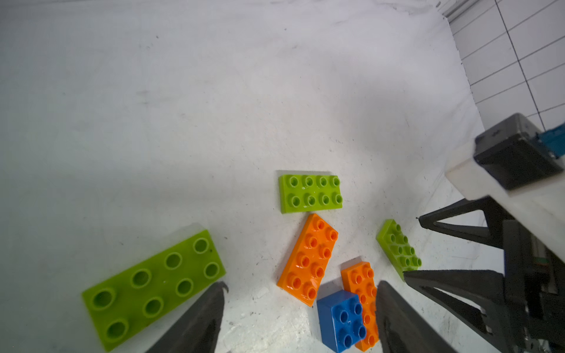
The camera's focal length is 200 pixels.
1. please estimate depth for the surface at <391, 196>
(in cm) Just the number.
24.9
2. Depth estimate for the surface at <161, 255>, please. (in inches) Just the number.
4.5
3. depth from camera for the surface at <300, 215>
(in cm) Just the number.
17.8
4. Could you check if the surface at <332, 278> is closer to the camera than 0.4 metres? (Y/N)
Y
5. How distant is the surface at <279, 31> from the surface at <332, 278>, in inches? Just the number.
9.6
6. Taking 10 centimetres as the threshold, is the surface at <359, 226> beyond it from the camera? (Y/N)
Y
